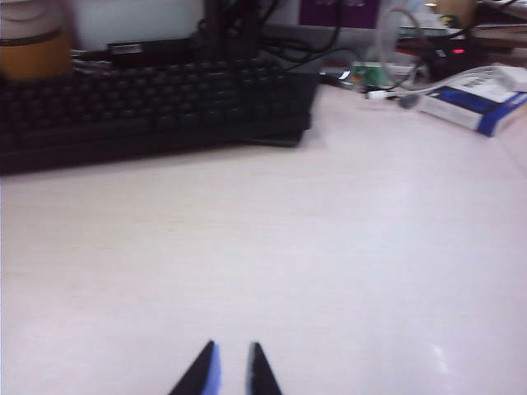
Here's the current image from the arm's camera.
Q: With 7.7 inches more along my pointing direction, would I still be short of the black keyboard at (148, 106)? Answer yes or no.
A: Yes.
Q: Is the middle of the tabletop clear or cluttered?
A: Clear
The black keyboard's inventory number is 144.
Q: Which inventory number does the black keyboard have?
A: The black keyboard has inventory number 144.
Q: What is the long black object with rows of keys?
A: A keyboard
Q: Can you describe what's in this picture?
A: A black keyboard sits toward the back of a pale, mostly empty tabletop, with cables and a blue and white item at the far right and the dark tips of a gripper at the bottom.
